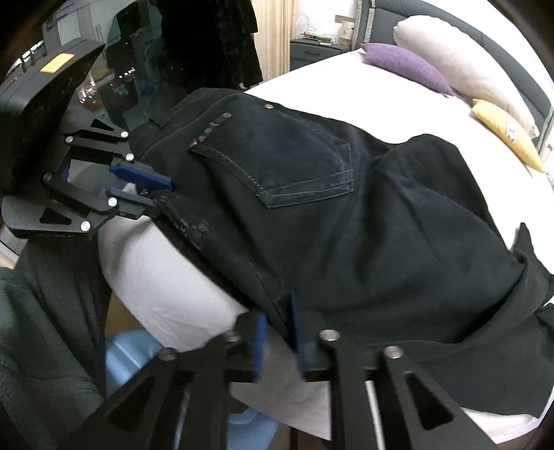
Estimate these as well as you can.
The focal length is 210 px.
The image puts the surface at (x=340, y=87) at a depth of 34 cm.
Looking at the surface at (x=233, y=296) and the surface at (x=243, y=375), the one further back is the surface at (x=233, y=296).
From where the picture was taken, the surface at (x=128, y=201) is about 12 cm away.
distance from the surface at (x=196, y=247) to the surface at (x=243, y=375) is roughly 10 cm
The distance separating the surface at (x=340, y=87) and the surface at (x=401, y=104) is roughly 14 cm.
